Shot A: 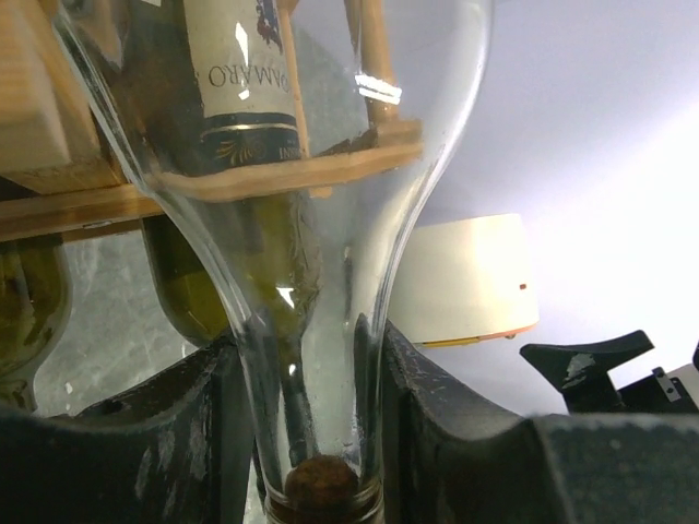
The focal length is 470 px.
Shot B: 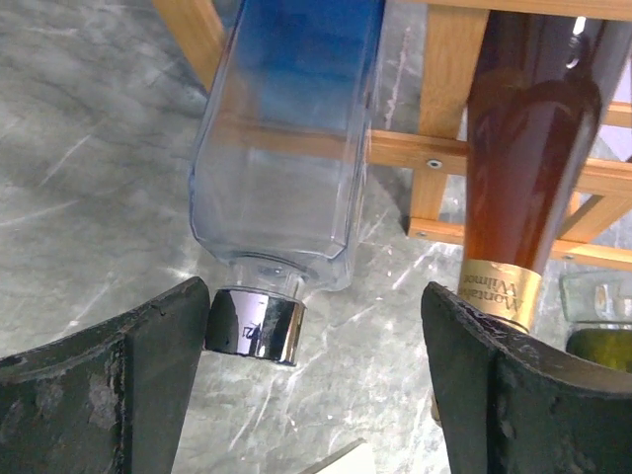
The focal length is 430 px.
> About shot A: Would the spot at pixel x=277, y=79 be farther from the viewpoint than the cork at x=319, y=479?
no
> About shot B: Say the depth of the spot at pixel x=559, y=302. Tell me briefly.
18.0 inches.
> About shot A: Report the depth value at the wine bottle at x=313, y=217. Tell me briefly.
Roughly 3.6 inches from the viewpoint.
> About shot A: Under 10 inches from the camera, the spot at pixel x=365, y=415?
yes
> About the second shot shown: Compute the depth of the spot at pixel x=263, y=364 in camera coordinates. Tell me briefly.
I'd estimate 9.3 inches.
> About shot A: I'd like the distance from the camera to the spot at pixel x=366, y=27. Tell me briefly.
It's roughly 3.3 inches from the lens.
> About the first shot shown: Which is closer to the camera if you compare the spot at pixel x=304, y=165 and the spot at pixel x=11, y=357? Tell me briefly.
That's the spot at pixel x=304, y=165.
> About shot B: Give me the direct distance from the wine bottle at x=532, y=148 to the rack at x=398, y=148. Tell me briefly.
It's about 2.7 inches.
